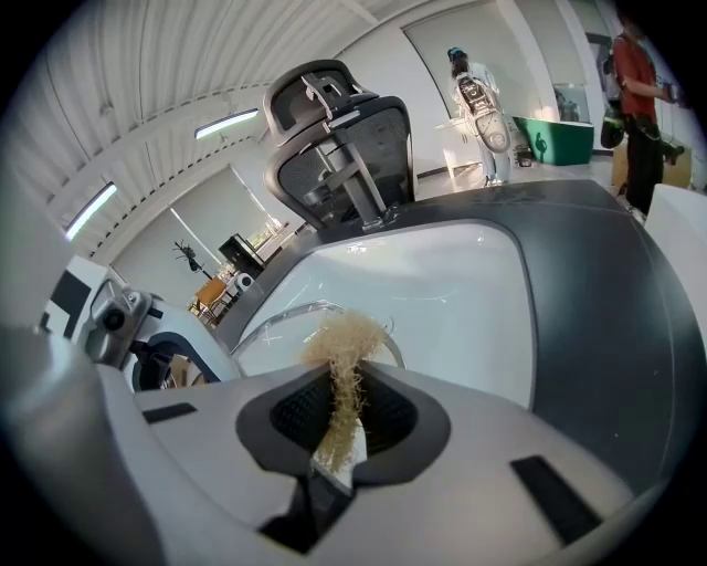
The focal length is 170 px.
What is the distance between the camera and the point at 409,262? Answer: 27.3 centimetres
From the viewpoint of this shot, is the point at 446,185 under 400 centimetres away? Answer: Yes
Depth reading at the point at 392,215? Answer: 30.5 centimetres
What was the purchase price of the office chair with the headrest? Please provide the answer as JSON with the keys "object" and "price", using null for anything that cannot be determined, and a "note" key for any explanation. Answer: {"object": "office chair", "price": null, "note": "The purchase price cannot be determined from the photo."}
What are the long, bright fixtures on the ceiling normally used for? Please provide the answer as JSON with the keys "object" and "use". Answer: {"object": "ceiling lights", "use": "illuminating the room"}
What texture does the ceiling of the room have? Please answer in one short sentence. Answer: The ceiling has a ribbed texture with long parallel ridges.
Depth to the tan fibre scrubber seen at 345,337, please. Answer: 9.4 centimetres
